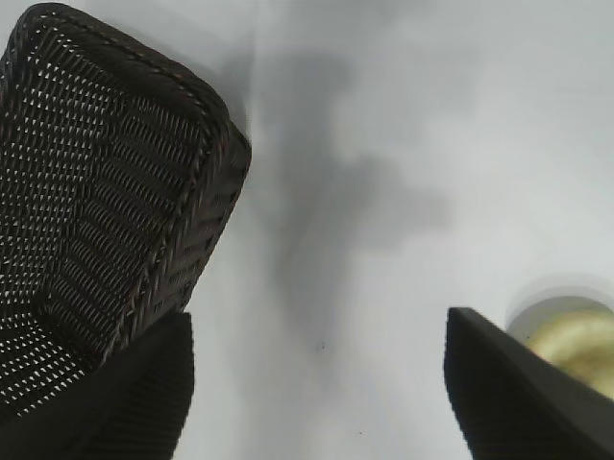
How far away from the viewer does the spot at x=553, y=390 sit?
79 mm.

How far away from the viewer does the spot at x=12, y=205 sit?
348 mm.

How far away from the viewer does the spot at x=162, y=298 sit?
273 mm.

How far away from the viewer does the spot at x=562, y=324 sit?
260 mm.

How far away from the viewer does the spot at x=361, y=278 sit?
318 mm.

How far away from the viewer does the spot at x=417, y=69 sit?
312 mm.

